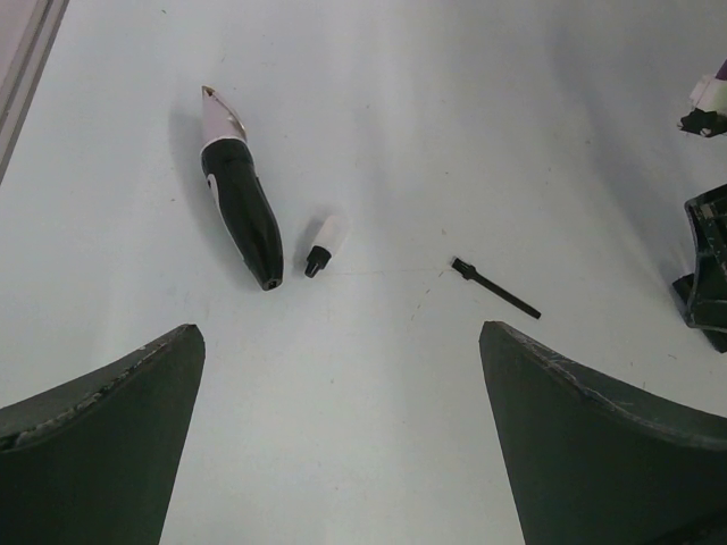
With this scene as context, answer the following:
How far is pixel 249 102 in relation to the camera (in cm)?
45.3

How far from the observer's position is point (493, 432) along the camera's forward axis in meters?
0.354

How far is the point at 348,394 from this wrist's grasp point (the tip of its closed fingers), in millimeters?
215

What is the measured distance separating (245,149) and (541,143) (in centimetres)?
27.7

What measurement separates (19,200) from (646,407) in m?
0.454

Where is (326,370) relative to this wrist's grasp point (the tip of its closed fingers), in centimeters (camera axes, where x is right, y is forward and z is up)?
(-2.0, 20.9, -5.3)

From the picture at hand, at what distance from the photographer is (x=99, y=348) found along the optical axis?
0.346 m

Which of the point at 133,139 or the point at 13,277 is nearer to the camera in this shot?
the point at 13,277

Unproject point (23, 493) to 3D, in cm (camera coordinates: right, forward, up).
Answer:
(-4.7, 6.5, -3.0)

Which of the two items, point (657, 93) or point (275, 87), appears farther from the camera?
point (657, 93)

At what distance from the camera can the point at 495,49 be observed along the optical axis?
1.703ft

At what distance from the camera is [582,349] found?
388 mm

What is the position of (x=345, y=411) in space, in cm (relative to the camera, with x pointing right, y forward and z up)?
(-1.3, 34.8, -9.9)

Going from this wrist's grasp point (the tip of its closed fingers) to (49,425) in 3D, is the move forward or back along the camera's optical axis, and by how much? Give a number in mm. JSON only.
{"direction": "back", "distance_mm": 77}

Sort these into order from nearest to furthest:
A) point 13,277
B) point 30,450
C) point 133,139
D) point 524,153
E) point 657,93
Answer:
point 30,450 < point 13,277 < point 133,139 < point 524,153 < point 657,93

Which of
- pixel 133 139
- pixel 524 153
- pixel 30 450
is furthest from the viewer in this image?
pixel 524 153

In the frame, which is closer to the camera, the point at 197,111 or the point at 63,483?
the point at 63,483

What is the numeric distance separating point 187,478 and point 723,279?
0.394 metres

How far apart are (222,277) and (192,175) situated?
0.101 meters

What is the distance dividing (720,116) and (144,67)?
47.3 centimetres

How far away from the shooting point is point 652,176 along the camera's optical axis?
46.9cm

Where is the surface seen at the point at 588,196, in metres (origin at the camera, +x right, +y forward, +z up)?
(0.204, 0.450, 0.069)

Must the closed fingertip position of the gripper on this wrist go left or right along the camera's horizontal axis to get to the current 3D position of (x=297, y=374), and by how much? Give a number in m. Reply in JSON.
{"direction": "left", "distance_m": 0.042}

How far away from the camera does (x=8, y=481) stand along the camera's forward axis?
0.203 ft

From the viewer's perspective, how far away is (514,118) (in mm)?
480

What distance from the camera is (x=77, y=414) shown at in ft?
0.258

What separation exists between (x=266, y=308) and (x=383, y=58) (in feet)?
0.953
